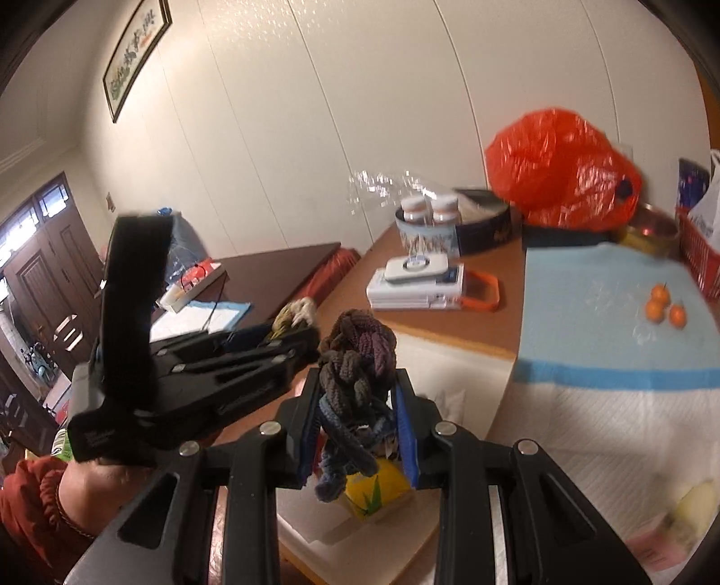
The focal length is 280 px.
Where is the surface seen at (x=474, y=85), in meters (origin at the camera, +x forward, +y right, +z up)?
(0.460, 0.276, 0.515)

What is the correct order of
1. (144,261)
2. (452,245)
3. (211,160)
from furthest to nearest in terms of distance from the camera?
(211,160)
(452,245)
(144,261)

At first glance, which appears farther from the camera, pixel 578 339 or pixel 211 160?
pixel 211 160

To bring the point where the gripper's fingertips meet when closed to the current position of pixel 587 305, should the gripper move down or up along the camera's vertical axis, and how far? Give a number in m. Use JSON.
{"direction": "up", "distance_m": 0.034}

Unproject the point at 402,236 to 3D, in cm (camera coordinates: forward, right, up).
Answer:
(57.1, 9.3, 14.1)

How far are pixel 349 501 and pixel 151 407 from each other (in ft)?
0.601

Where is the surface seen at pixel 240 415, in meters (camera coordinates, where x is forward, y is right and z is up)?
(0.110, -0.053, -0.050)

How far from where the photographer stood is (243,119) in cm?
77.6

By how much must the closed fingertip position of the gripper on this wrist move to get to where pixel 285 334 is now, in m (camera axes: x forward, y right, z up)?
(0.058, -0.052, 0.015)

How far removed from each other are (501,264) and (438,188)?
0.795ft

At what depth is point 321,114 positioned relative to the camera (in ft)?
2.220

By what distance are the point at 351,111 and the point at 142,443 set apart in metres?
0.819

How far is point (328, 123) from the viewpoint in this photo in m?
0.687

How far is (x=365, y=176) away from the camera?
2.213ft

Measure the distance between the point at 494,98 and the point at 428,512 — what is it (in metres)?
0.763

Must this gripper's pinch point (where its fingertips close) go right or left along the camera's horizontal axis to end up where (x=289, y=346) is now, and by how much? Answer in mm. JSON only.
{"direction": "left", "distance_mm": 45}

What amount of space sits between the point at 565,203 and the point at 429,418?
487 millimetres

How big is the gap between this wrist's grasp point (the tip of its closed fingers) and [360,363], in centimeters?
0.8

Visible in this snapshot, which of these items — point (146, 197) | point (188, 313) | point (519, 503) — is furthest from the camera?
point (146, 197)

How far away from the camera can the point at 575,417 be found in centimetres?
19.6

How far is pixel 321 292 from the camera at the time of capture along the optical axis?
31.01 inches

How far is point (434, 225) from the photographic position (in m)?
0.480

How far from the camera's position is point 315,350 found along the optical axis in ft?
0.658

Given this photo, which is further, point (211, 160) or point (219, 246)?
point (219, 246)

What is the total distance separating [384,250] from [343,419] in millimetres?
517

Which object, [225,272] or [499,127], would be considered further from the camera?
[225,272]

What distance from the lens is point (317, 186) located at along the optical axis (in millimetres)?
854
